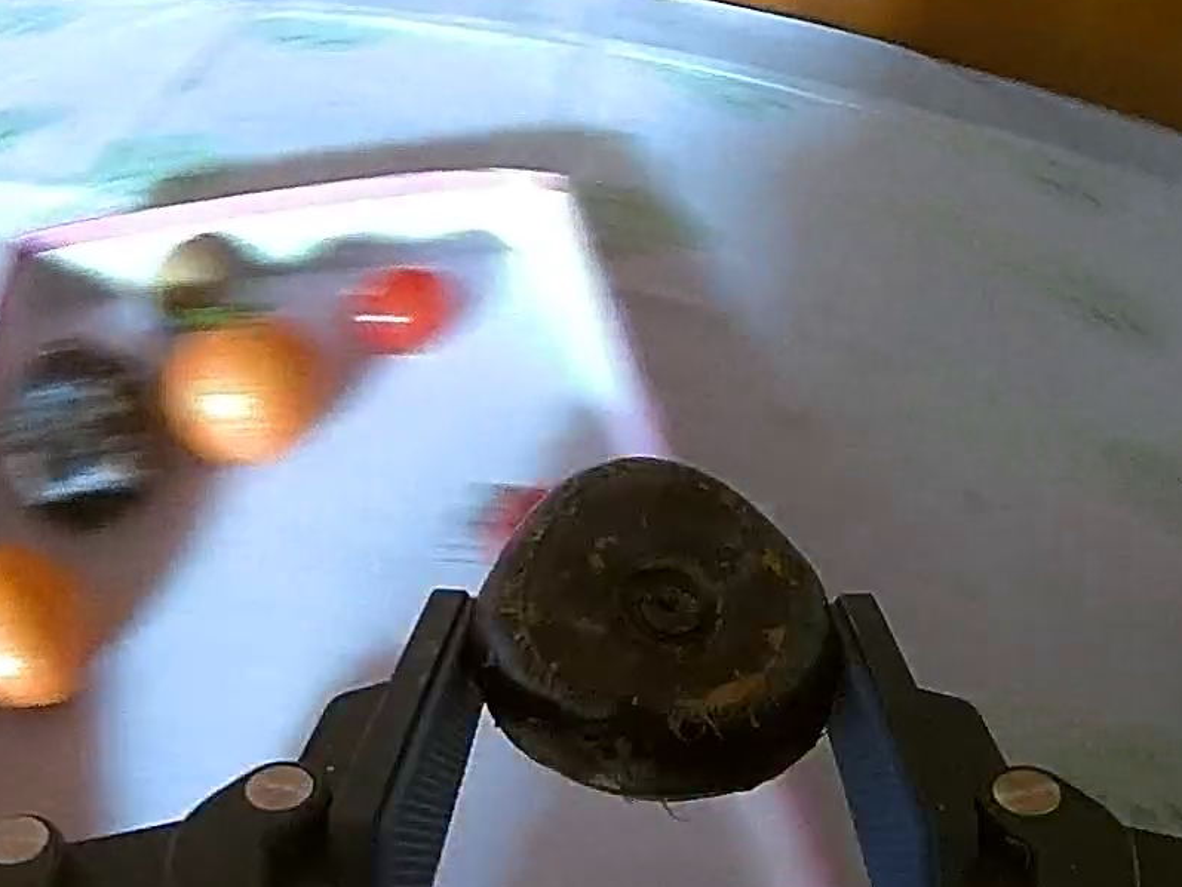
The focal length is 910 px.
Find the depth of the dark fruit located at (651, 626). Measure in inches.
The depth at the dark fruit located at (651, 626) is 4.2 in.

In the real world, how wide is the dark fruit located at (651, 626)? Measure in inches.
The dark fruit located at (651, 626) has a width of 1.8 in.

